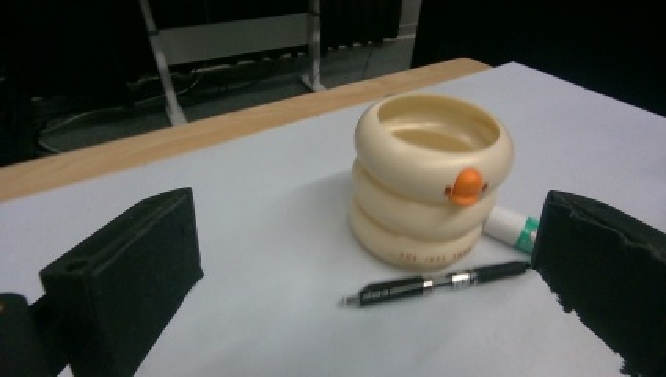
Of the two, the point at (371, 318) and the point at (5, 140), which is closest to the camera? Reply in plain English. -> Of the point at (5, 140) and the point at (371, 318), the one nearer the lens is the point at (371, 318).
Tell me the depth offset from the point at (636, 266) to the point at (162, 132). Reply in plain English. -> With the point at (636, 266) set to zero depth, the point at (162, 132) sits at 13.9 inches.
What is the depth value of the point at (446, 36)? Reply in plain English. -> Looking through the camera, the point at (446, 36) is about 52.4 inches away.
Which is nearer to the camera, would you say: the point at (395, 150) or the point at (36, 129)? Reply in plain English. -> Of the point at (395, 150) and the point at (36, 129), the one in front from the camera's view is the point at (395, 150).
